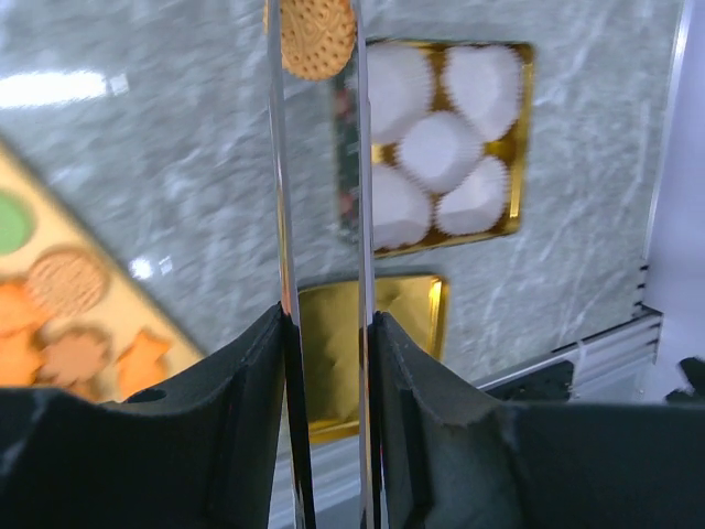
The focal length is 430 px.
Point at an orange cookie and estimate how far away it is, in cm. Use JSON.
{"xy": [67, 280], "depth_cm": 30.6}
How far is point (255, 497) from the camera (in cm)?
9.8
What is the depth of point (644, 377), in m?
0.695
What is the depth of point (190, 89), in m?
0.317
